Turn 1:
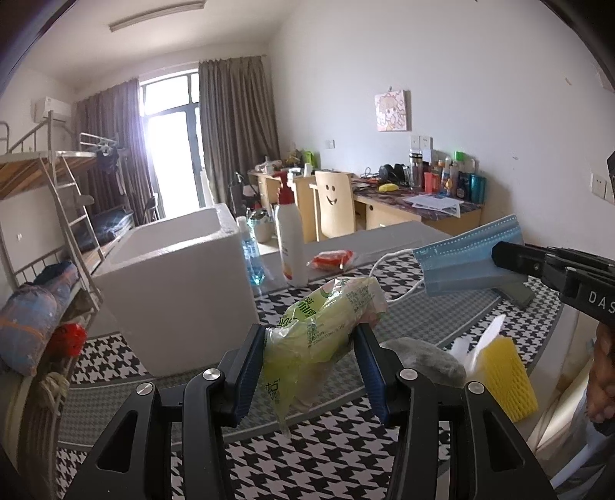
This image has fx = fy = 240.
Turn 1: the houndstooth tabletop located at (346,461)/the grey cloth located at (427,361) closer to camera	houndstooth tabletop
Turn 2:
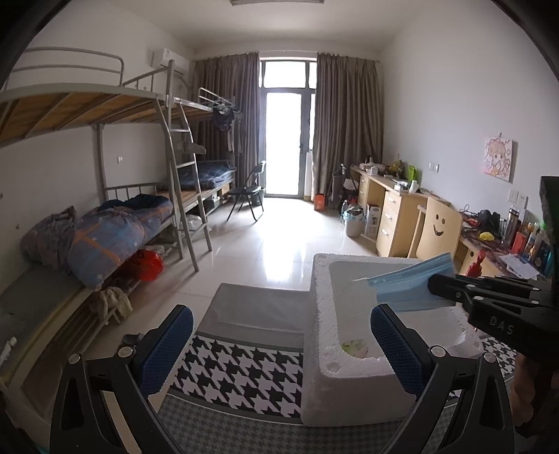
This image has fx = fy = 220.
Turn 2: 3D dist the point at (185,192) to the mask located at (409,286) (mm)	2622
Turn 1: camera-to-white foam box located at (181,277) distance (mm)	208
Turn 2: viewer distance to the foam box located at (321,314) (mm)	185
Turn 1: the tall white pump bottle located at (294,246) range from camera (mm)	387
